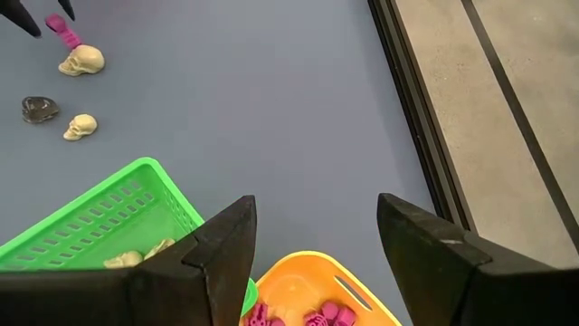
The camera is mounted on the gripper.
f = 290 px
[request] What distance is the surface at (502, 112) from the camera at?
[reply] Approximately 136.1 centimetres.
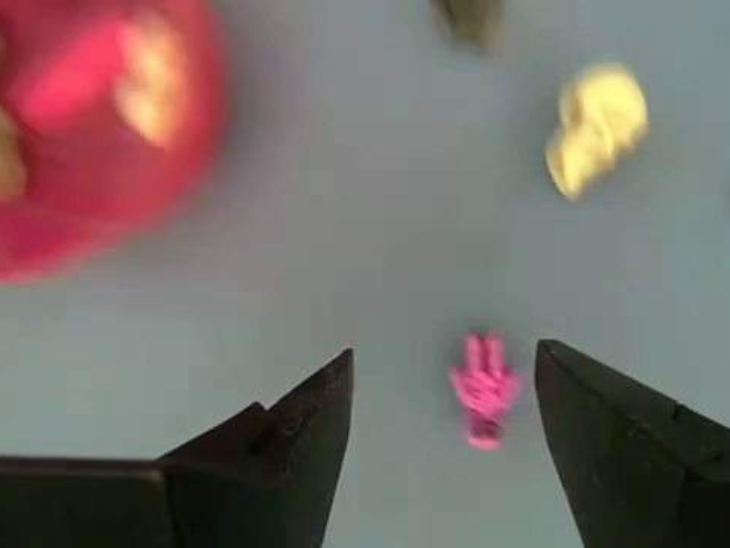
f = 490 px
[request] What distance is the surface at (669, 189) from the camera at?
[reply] Approximately 14.3 centimetres.
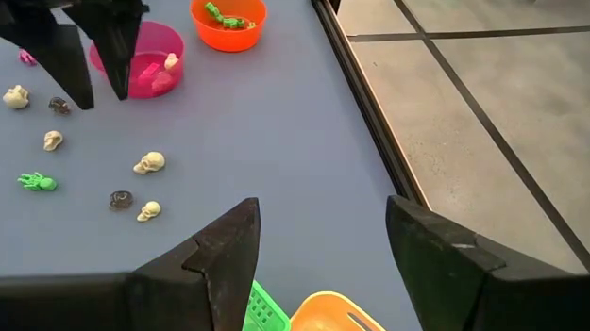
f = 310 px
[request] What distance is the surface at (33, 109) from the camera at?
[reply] Approximately 38.0 centimetres.
